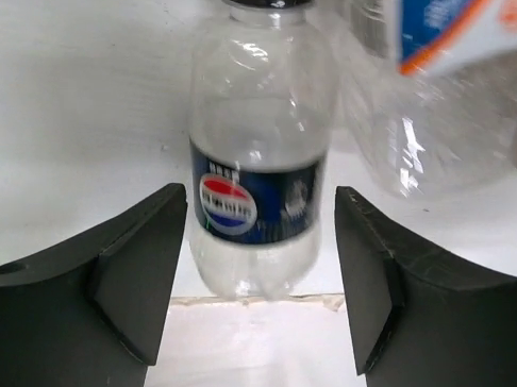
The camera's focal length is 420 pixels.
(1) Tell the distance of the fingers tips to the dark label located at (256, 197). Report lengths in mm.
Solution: Approximately 9 millimeters.
